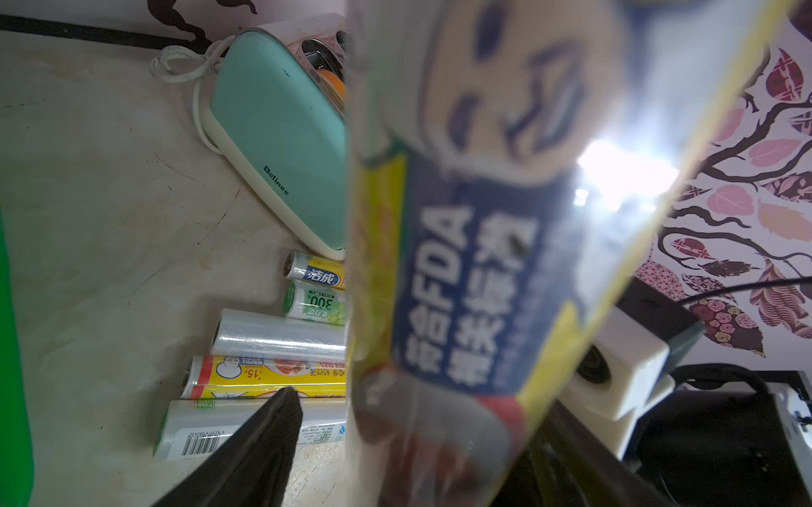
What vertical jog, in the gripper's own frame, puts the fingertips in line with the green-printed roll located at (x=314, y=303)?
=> down: 15.2 cm
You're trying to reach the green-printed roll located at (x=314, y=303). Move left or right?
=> left
